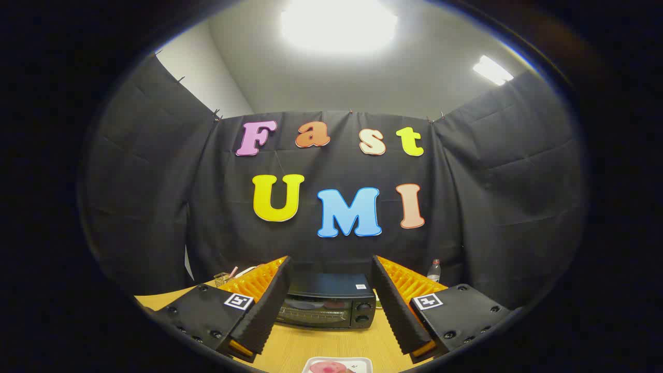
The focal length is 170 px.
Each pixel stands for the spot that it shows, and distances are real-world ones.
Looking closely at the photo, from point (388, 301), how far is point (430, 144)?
4.484 feet

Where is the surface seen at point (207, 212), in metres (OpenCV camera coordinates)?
(-0.814, 0.142, 0.855)

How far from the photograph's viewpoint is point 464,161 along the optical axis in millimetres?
890

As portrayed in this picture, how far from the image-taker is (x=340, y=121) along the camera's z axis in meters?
1.16

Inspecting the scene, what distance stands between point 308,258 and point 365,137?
3.194 ft

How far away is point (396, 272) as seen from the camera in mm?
109

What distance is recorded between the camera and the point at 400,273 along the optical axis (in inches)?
4.17

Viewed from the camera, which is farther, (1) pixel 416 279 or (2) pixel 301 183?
(2) pixel 301 183

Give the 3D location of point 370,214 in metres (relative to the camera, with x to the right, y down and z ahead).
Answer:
(0.195, 0.137, 0.930)

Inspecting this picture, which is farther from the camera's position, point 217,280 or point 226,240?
point 226,240

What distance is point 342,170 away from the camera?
102.5cm

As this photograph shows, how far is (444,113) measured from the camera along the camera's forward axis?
1.18 metres

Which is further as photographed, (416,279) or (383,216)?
(383,216)

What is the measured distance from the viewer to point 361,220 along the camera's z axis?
0.92 meters

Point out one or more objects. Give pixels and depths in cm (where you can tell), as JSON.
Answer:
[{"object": "clear plastic bottle", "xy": [434, 270]}, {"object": "black toaster oven", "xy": [329, 306], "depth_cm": 36.1}, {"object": "wooden table", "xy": [331, 344]}, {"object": "white tray", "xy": [357, 362]}, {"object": "small wire basket", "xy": [222, 279]}]

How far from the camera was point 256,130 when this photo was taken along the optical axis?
110.2 centimetres

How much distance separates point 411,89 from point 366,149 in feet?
5.59

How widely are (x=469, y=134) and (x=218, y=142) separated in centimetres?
187.3
